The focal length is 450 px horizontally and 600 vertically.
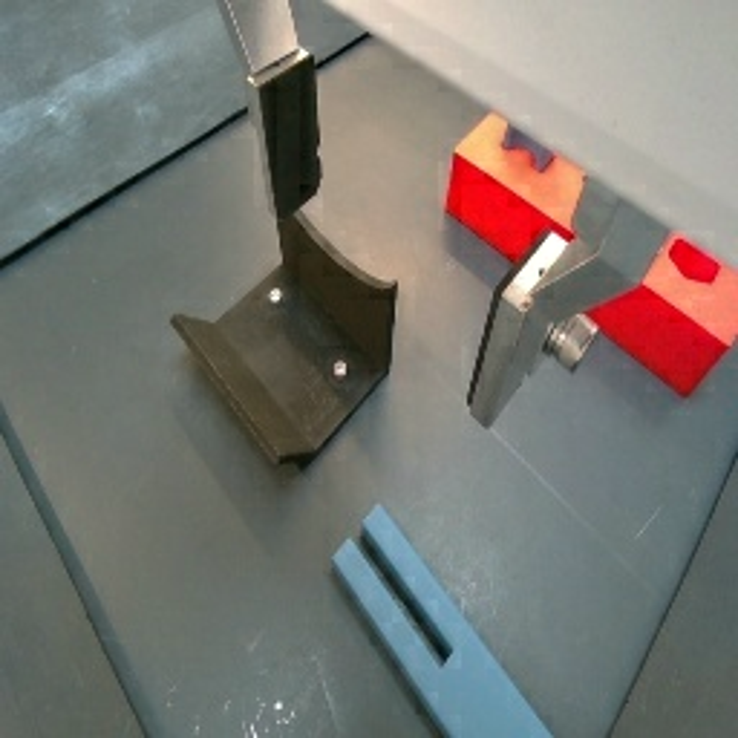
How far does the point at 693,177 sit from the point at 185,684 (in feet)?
0.94

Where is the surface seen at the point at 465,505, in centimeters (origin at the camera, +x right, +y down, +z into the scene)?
(7.0, 6.9, 30.0)

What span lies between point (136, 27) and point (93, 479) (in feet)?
1.09

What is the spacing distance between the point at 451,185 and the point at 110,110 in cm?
32.4

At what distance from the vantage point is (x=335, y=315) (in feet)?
1.16

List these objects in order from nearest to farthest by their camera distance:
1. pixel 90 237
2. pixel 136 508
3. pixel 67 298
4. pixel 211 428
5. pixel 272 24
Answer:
pixel 272 24 → pixel 136 508 → pixel 211 428 → pixel 67 298 → pixel 90 237

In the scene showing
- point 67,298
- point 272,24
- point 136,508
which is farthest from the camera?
point 67,298

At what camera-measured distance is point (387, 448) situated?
318mm

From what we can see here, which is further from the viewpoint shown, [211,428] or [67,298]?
[67,298]

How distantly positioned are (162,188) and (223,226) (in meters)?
0.08

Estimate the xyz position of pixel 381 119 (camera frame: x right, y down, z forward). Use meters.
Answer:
(0.023, -0.203, 0.487)

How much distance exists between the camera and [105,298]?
1.228ft

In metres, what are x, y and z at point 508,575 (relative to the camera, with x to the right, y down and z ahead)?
(0.093, 0.097, 0.281)

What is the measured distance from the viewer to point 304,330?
35.3 cm

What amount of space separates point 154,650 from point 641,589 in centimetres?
29.6

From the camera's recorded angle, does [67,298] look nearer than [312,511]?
No

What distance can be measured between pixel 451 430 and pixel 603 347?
14.2 cm

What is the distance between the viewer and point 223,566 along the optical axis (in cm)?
28.1

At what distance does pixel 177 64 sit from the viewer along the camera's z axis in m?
0.45

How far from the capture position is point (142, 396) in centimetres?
33.3

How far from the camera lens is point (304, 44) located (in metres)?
0.52

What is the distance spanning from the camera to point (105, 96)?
41.9 cm

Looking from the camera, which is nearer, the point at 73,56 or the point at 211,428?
the point at 211,428
